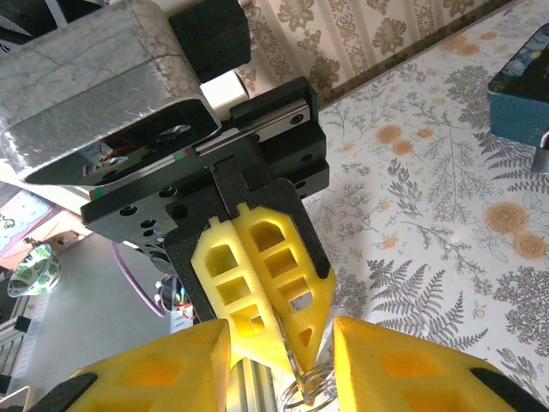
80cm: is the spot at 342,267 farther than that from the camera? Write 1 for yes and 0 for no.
0
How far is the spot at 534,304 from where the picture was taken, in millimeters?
320mm.
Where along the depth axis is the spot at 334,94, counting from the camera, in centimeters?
72.2cm.
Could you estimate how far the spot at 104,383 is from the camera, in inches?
2.4in.
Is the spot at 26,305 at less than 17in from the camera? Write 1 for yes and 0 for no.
0
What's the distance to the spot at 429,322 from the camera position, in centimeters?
35.4cm.
